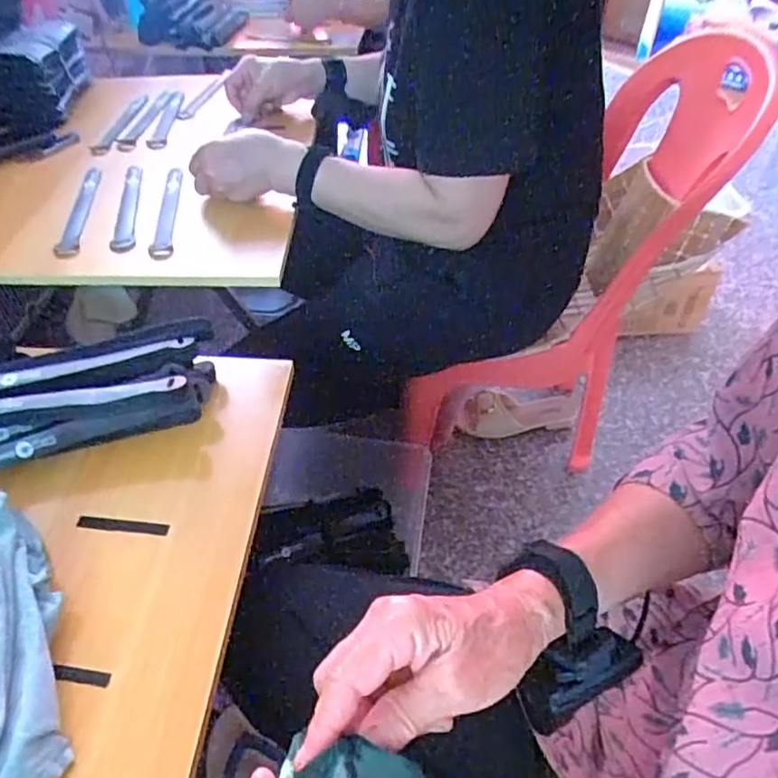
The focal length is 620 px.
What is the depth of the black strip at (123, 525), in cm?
49.8
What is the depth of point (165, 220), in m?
0.763
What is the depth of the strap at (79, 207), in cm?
77.2
